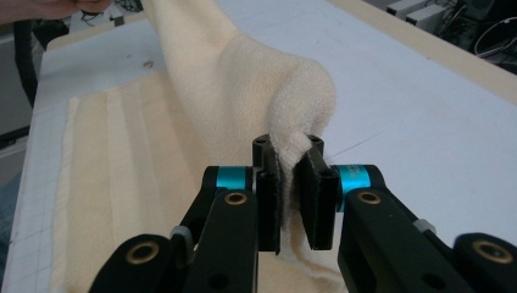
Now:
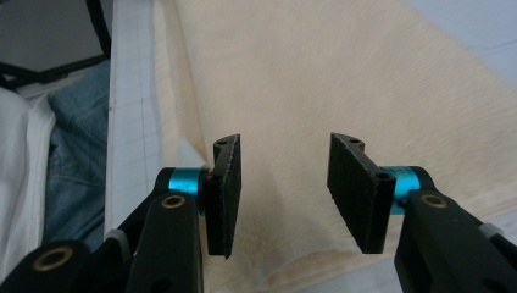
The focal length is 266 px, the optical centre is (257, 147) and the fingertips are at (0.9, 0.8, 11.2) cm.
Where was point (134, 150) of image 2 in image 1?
[25, 289]
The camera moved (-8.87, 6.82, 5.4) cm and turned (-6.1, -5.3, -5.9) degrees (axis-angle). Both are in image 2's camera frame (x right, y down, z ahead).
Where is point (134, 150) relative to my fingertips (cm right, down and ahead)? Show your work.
In image 1: (25, 289)
Lens distortion: small
With the camera's turn undone = (25, 289) rotated by (6.1, 5.3, 5.9) degrees = (63, 226)
Parallax in y = 226 - 150 = 76 px
Pixels from centre = 226 - 147 = 79 px
Depth = (focal length * move down - pixels from centre * move ahead) / parallax = (266 * 6.82 - 79 * 5.4) / 76 = (1814.12 - 426.6) / 76 = 1387.52 / 76 = 18.3 cm
Right of the camera = (x - centre x) * depth / focal length = (134 - 257) * 18.3 / 266 = -8.5 cm
Down from the camera = (y - centre y) * depth / focal length = (150 - 147) * 18.3 / 266 = 0.2 cm
From the fingertips = (right, down, depth) - fingertips = (-8.5, 0.2, 18.3) - (0.9, 0.8, 11.2) = (-9.4, -0.6, 7.1) cm
Between the fingers? no
